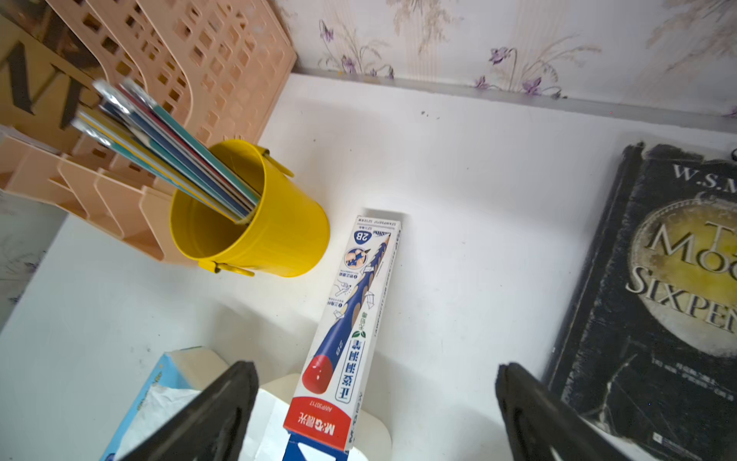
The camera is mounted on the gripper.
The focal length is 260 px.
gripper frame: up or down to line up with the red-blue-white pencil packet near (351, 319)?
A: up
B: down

B

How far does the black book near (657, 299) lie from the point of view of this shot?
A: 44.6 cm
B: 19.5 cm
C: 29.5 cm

B

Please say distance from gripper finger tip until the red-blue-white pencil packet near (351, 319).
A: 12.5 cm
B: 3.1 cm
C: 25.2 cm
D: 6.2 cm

A

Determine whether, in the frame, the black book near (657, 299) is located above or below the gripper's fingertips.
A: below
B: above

B

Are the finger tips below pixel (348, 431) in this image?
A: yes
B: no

B

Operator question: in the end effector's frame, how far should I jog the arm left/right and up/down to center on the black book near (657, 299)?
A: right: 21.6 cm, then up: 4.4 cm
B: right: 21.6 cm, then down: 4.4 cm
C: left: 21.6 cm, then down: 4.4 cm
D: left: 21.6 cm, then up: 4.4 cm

B

